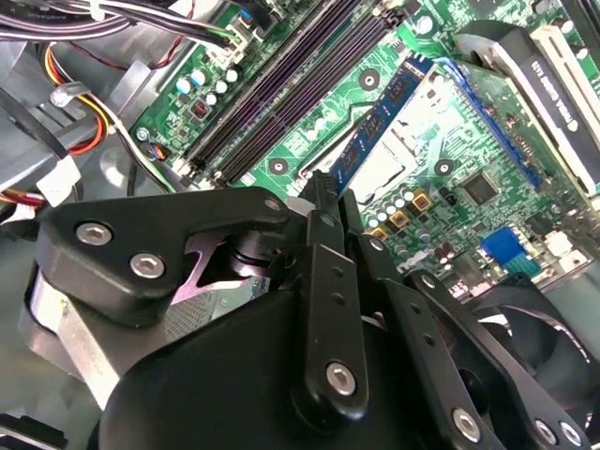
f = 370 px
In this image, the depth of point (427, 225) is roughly 0.26 meters.
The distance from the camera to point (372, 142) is 0.15 meters.
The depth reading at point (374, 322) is 0.10 meters.
